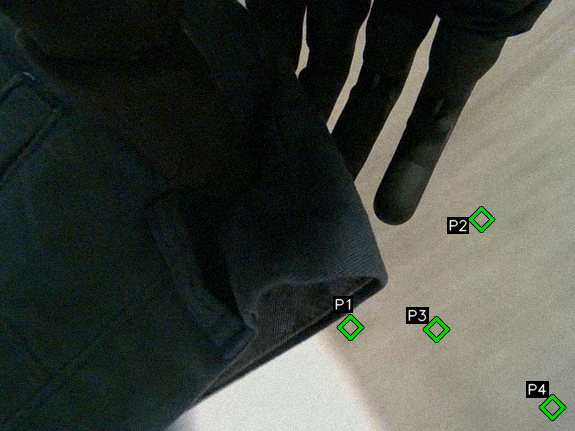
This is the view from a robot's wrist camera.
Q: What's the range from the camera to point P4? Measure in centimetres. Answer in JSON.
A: {"value_cm": 49.5}
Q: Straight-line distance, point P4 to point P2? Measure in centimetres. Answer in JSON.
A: {"value_cm": 27.9}
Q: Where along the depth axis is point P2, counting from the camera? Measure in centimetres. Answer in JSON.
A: {"value_cm": 56.4}
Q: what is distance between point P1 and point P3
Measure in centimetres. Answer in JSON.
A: {"value_cm": 14.2}
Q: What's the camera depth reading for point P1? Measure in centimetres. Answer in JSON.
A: {"value_cm": 63.1}
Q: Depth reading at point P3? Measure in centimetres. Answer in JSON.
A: {"value_cm": 57.2}
